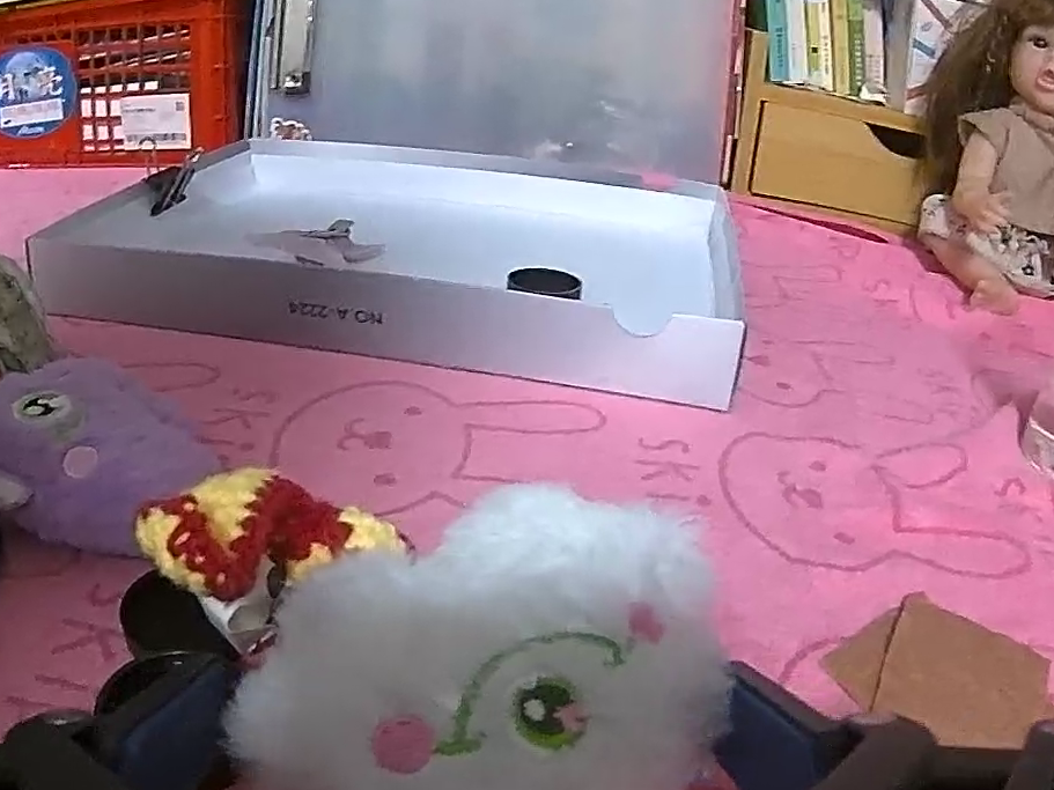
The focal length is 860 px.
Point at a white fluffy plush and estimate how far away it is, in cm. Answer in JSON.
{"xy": [498, 699], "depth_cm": 12.1}
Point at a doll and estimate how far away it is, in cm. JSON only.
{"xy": [1041, 132], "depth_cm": 44.1}
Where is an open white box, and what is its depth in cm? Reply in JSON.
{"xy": [671, 357], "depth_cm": 29.2}
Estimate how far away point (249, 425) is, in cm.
27.4
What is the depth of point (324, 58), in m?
0.547
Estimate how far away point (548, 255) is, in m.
0.428
